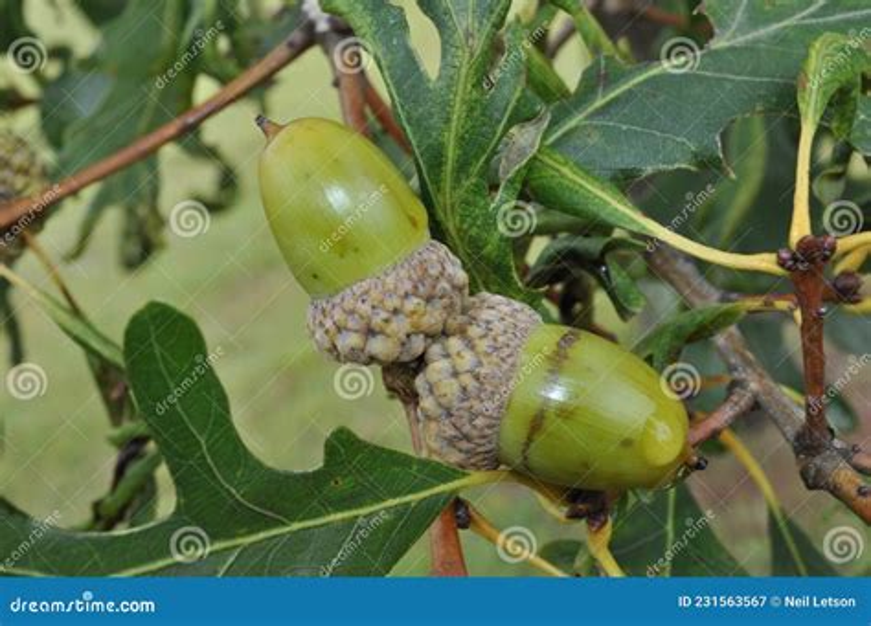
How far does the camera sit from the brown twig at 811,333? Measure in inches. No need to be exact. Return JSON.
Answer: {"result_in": 7}
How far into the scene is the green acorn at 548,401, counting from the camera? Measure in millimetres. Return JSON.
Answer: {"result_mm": 195}
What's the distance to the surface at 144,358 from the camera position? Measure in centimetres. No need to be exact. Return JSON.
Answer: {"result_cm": 19}
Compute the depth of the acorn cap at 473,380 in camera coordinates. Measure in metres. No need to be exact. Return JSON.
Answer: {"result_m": 0.20}
